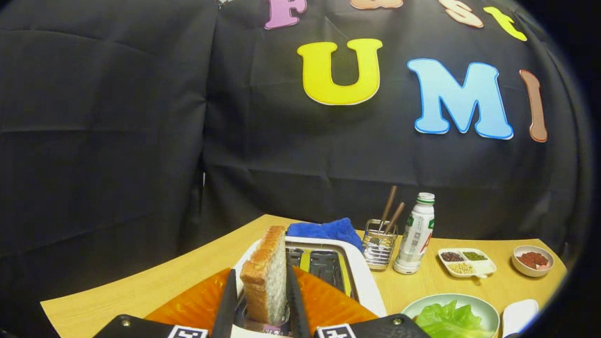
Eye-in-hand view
Operator: Which has the larger distance to the camera, the wooden table near 139,291 or the point at 419,251?
Robot: the point at 419,251
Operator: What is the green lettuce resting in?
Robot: A shallow, pale round dish
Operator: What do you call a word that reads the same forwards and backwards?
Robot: A palindrome
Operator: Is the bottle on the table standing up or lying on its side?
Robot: The bottle is standing upright.
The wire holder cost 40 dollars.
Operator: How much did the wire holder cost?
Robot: The wire holder cost 40 dollars.
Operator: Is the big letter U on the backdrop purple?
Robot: No, it's yellow.
Operator: Find the depth of the white bottle near 414,234.
Robot: 40.2 centimetres
Operator: How distant is the blue cloth near 325,229 from the white bottle near 414,234?
Robot: 20.6 centimetres
Operator: How far back from the lens is the point at 115,129?
Robot: 53.0 centimetres
